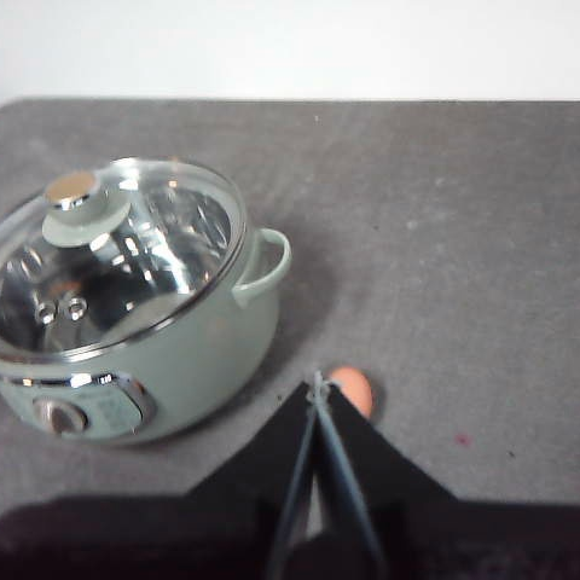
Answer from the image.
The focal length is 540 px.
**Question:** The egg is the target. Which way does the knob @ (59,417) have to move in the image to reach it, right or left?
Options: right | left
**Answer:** right

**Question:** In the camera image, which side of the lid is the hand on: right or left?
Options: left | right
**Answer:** right

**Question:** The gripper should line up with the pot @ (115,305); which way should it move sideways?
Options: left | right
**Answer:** left

